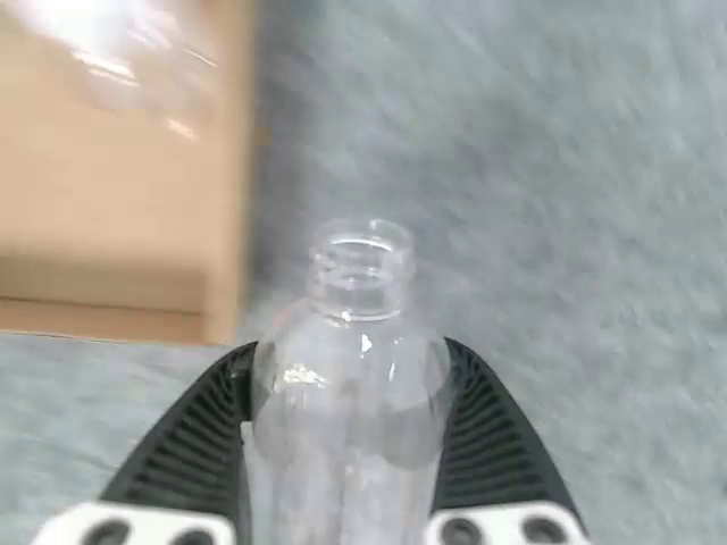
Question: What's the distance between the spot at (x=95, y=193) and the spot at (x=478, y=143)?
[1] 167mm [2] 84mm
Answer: 1

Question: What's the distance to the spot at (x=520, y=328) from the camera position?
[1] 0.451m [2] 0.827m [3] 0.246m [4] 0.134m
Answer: 3

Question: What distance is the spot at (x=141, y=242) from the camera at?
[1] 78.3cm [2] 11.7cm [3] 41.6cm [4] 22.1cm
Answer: 4

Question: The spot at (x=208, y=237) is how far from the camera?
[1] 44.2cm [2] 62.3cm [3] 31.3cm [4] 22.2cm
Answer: 4

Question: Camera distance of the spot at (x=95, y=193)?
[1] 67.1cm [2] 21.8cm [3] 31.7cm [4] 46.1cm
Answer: 2

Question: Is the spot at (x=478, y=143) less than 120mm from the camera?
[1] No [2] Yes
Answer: 1

